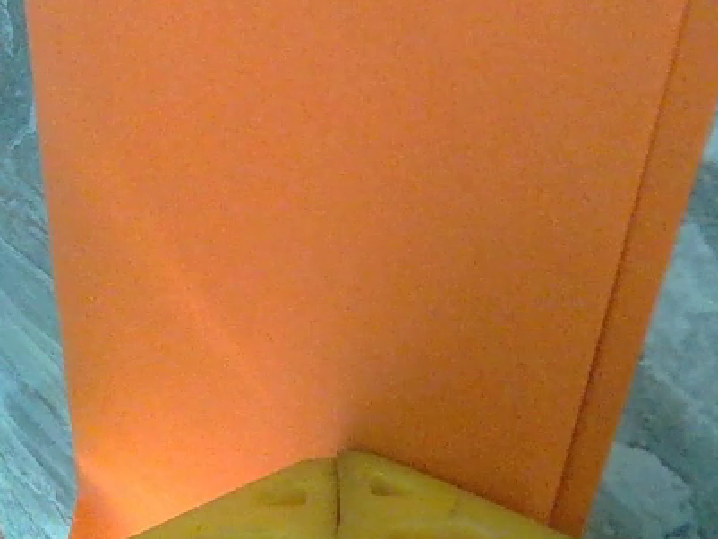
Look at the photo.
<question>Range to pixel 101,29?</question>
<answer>9.8 cm</answer>
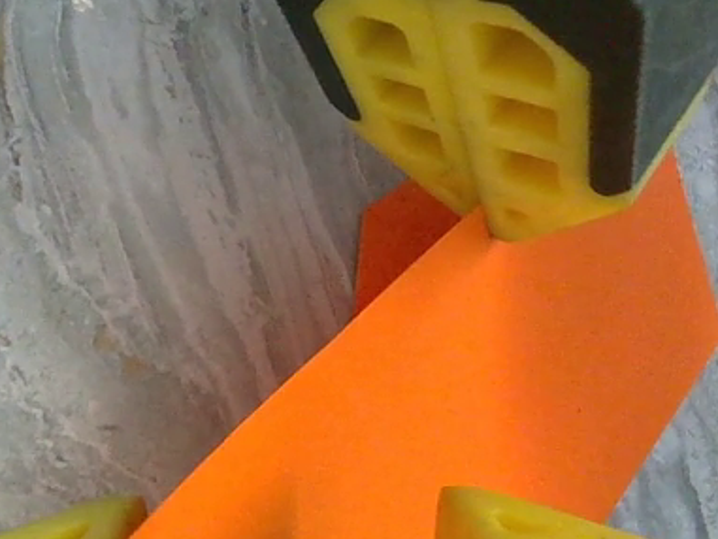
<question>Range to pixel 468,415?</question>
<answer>13.1 cm</answer>
